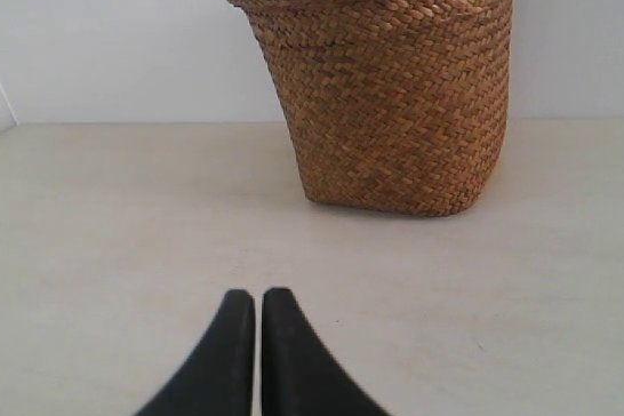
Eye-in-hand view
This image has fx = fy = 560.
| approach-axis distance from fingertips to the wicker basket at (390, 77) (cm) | 33.3 |
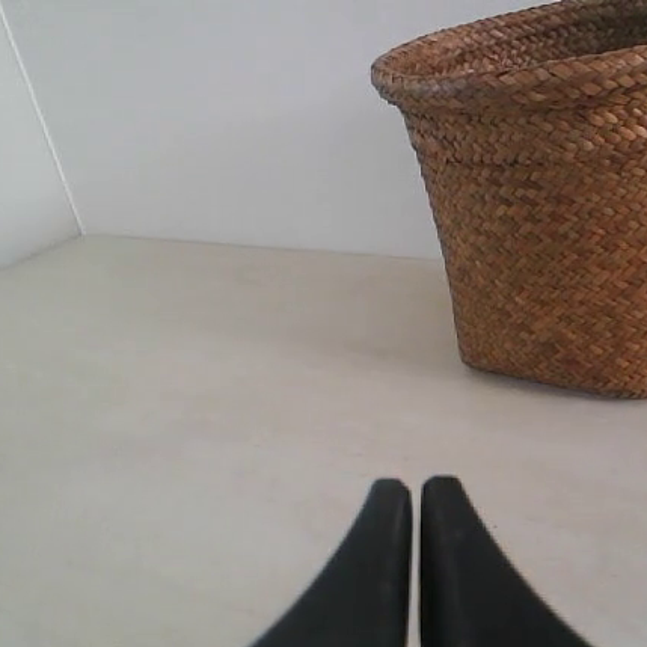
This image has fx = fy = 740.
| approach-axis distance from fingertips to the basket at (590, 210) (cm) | 33.2 |
